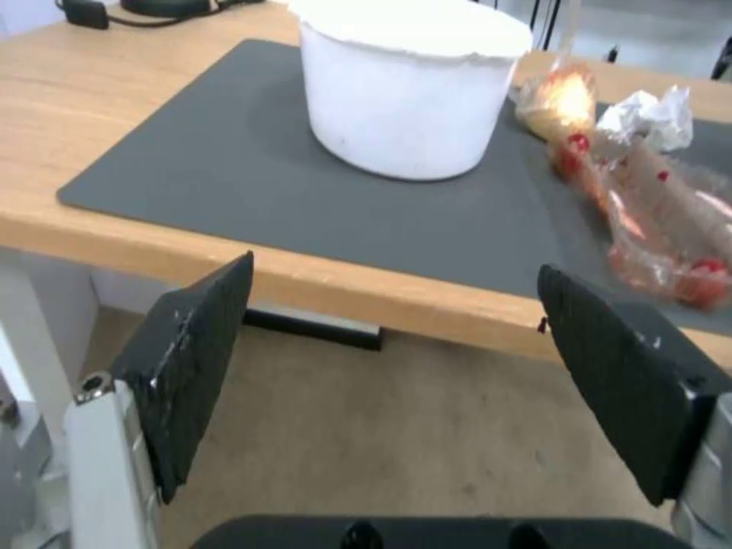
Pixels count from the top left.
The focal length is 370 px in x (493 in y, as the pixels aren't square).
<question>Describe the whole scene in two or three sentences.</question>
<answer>A robot gripper with two dark fingers is positioned at the edge of a light wooden table. On the table are dark grey mats holding a white round container, with clear plastic packaging with red parts and a crumpled whitish item to its right. A plain brownish floor is visible below the table.</answer>
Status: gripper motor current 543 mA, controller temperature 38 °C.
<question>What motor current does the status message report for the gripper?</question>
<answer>The gripper motor current is reported as 543 mA.</answer>
<question>Which is at a greater distance from the camera, the surface at (x=499, y=415) or the bowl at (x=412, y=91)?</question>
<answer>The surface at (x=499, y=415).</answer>
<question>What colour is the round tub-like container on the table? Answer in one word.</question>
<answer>White</answer>
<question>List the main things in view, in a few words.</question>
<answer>Table, grey mats, white container, plastic packaging, crumpled whitish item, gripper fingers</answer>
